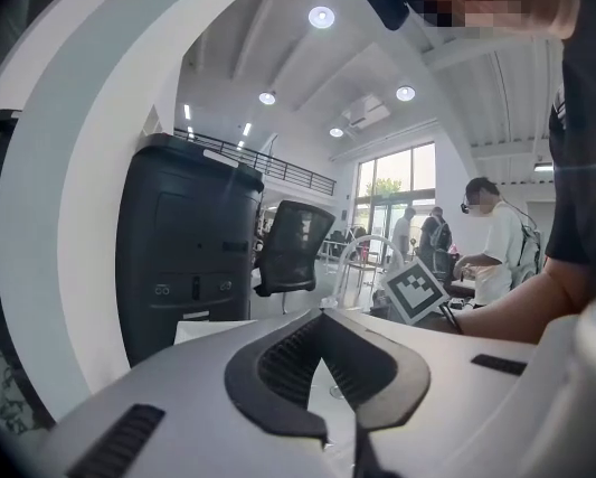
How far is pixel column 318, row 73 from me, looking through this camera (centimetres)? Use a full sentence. In camera coordinates, pixel column 318, row 73 has a depth of 345 centimetres.
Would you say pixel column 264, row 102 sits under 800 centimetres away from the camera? Yes
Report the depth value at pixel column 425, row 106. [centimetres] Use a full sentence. The camera's distance to pixel column 425, row 106 comes out to 298 centimetres.
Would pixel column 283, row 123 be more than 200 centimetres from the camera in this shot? Yes
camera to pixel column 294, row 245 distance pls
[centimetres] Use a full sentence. From where the picture was taken, pixel column 294, row 245 is about 112 centimetres away.
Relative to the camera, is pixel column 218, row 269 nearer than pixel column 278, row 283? Yes
